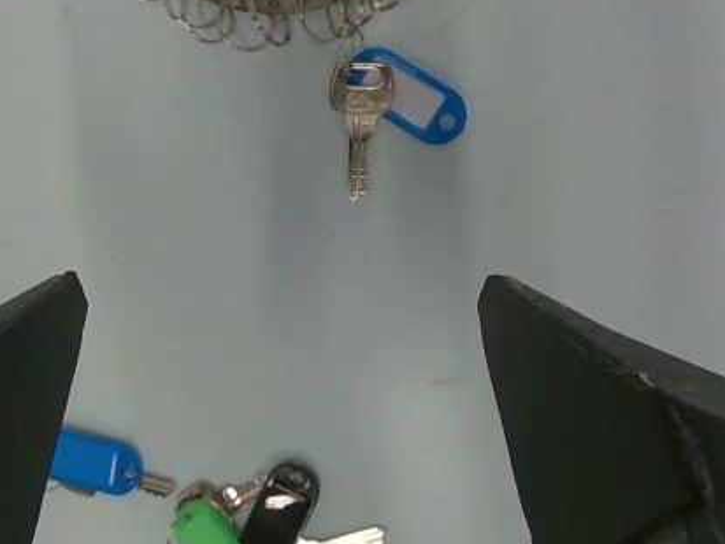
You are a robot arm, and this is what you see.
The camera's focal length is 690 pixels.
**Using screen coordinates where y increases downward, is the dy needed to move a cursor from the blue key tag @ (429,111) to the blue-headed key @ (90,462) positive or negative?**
Positive.

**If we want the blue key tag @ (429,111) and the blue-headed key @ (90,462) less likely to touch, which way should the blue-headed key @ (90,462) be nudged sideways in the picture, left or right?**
Left.

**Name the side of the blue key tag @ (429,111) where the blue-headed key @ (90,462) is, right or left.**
Left.

